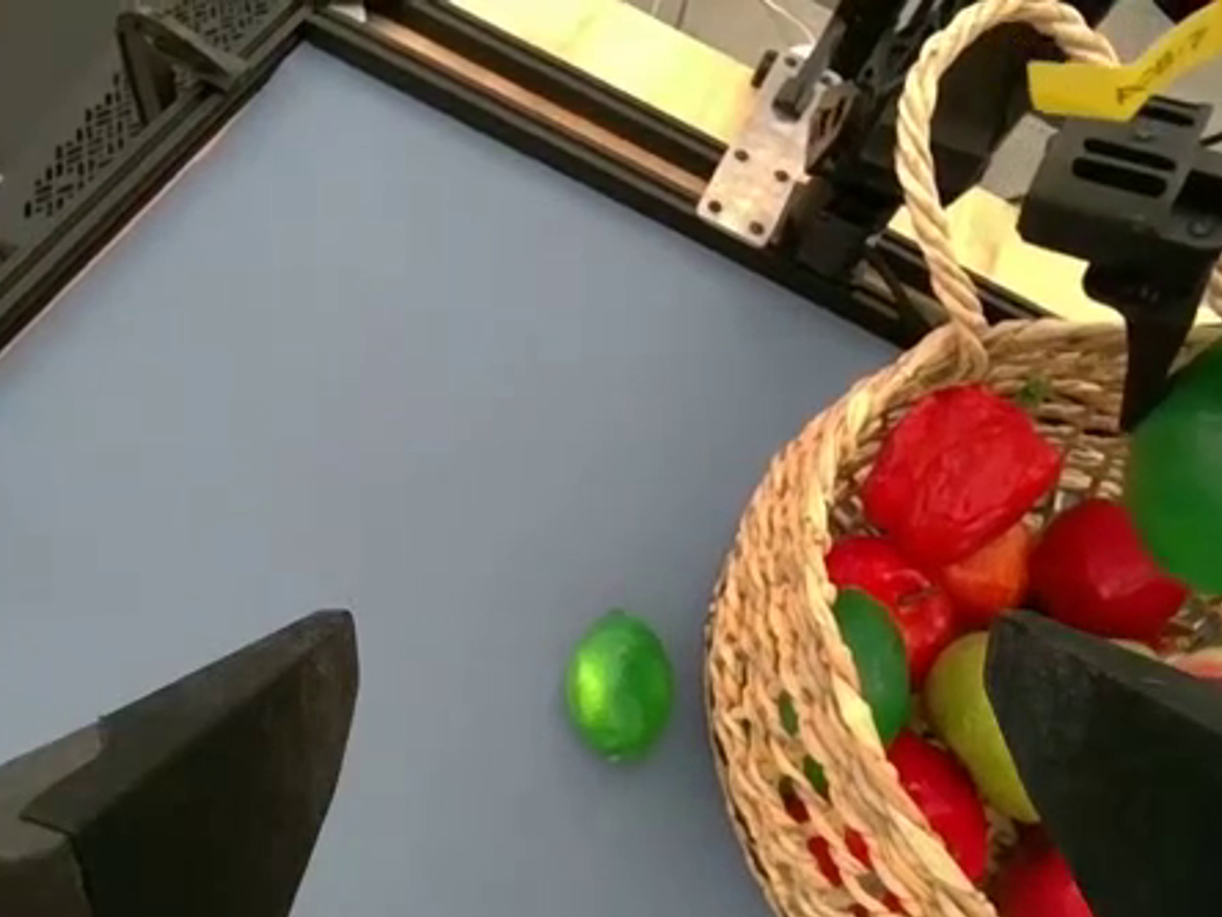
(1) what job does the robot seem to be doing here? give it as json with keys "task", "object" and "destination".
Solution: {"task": "put produce in a basket", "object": "green lime", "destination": "woven basket"}
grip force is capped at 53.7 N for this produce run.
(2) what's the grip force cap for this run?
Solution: the grip force is capped at 53.7 N.
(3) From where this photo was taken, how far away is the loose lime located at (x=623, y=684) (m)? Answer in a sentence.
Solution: The camera sees the loose lime located at (x=623, y=684) at a depth of 0.405 m.
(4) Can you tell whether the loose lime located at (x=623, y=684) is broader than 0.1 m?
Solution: No
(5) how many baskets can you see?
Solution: just one
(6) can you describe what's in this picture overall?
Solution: a dark two-fingered gripper is hanging over a blue-grey tabletop with a shiny green lime lying on it. to the right there's a woven basket with a rope-like handle, filled with red, green and yellowish fruit or veg. a black metal frame runs along the table's edges, with another black robot part near the basket.
